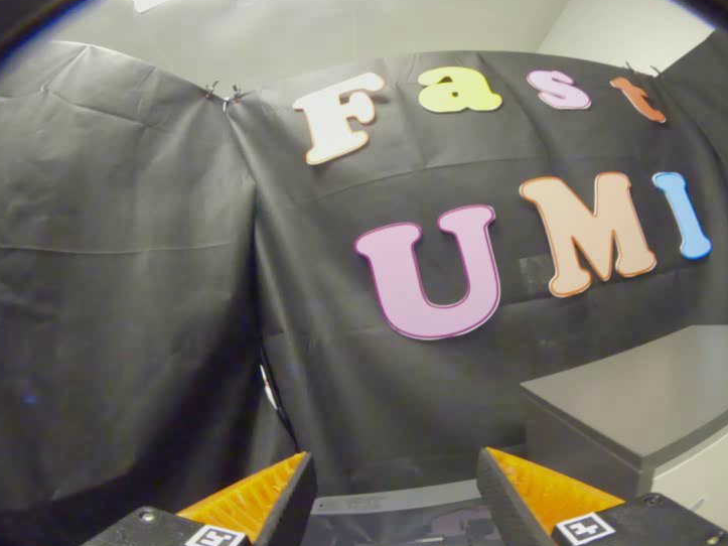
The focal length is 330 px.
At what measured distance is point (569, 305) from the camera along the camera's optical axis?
0.56 m

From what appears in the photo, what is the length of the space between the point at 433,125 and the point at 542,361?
2.124 ft

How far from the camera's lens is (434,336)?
1.987ft

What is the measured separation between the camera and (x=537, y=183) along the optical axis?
617 millimetres

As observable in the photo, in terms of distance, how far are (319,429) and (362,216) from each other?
0.51m

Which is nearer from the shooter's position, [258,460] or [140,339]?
[140,339]

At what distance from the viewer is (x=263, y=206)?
719 mm

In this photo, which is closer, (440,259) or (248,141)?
(440,259)

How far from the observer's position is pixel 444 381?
583 millimetres

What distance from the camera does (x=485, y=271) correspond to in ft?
1.99

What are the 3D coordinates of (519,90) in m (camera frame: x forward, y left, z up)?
(0.706, -0.396, 0.605)

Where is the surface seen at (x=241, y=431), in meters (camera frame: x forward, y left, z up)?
(0.527, 0.244, -0.331)

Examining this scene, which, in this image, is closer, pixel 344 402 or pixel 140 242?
pixel 140 242

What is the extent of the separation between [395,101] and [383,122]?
0.296 ft

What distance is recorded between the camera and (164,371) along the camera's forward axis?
17.38 inches

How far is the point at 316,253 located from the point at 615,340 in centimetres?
66.7

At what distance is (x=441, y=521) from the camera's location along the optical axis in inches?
14.27
